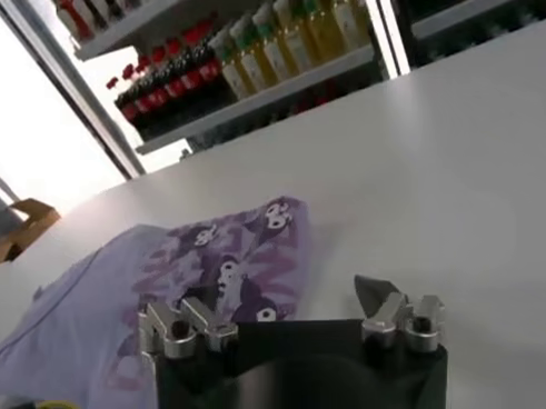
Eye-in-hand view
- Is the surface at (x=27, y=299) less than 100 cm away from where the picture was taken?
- Yep.
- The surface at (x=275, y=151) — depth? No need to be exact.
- 50 cm.
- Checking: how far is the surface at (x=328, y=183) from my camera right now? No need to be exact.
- 37 cm.
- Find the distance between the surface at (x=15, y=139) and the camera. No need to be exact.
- 238 cm.
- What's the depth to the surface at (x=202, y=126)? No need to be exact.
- 122 cm.
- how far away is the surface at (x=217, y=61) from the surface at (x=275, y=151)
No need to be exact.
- 73 cm.
